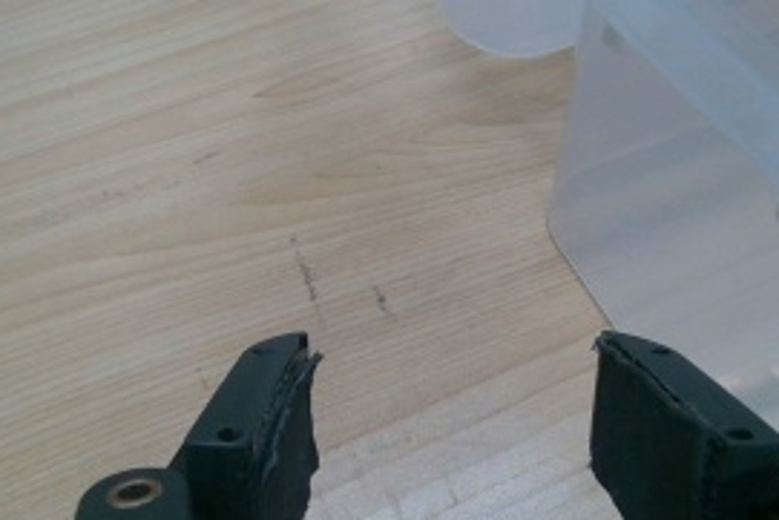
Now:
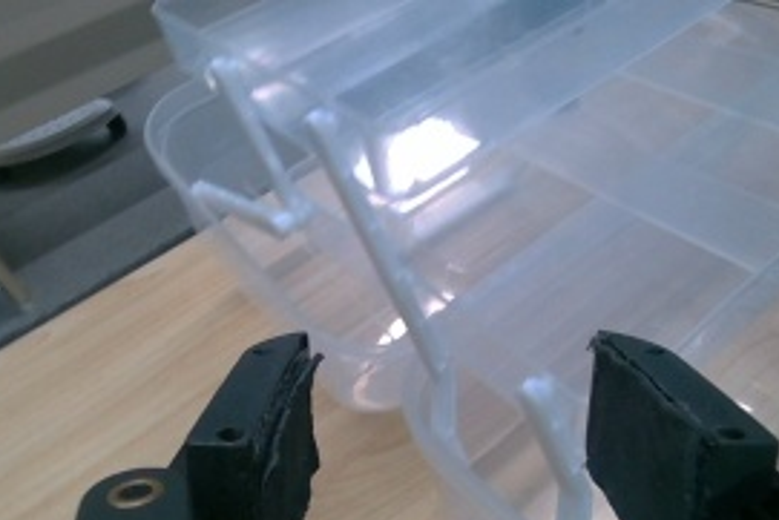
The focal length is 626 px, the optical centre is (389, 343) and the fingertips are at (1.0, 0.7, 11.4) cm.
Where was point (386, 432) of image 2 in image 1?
[499, 107]
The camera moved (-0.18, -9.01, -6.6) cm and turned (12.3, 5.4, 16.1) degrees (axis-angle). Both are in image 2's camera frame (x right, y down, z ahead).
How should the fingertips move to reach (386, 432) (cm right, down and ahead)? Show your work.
In image 1: (499, 107)
Lens distortion: small
With the camera's turn undone = (499, 107) rotated by (-12.3, -5.4, -16.1) degrees = (388, 239)
Shift in y = 239 − 432 = -193 px
Pixels from centre = 239 − 343 = -104 px
Depth = (focal length × move down − pixels from centre × move ahead) ÷ shift = (626 × (-9.01) − (-104) × (-6.6)) ÷ (-193) = (-5640.26 − 686.4) ÷ (-193) = -6326.66 ÷ (-193) = 32.8 cm
Right of the camera = (x − centre x) × depth ÷ focal length = (386 − 389) × 32.8 ÷ 626 = -0.2 cm
Down from the camera = (y − centre y) × depth ÷ focal length = (432 − 343) × 32.8 ÷ 626 = 4.7 cm
From the fingertips = (right, down, depth) − fingertips = (-0.2, 4.7, 32.8) − (1.0, 0.7, 11.4) = (-1.2, 4.0, 21.4) cm
Between the fingers? no
